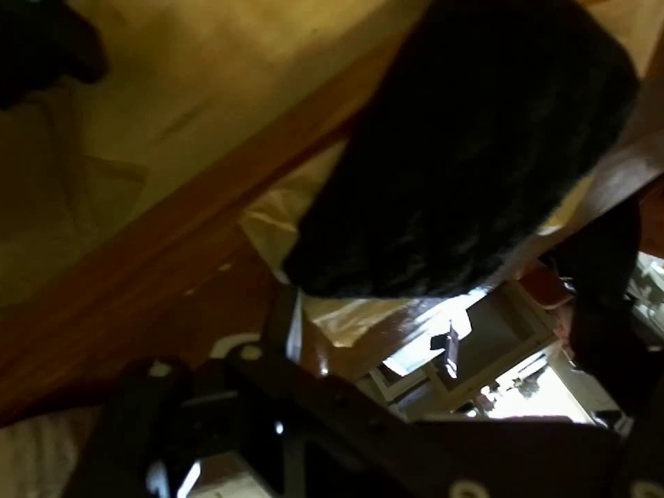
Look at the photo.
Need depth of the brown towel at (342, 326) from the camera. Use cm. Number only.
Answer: 25.6
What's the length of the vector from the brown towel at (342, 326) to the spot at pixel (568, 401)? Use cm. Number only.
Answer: 333.6
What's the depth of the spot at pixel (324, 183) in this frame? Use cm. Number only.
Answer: 20.9
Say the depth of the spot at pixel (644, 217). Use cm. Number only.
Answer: 194.9
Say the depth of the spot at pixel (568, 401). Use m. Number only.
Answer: 3.119
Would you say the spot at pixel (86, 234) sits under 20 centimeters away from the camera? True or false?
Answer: False.
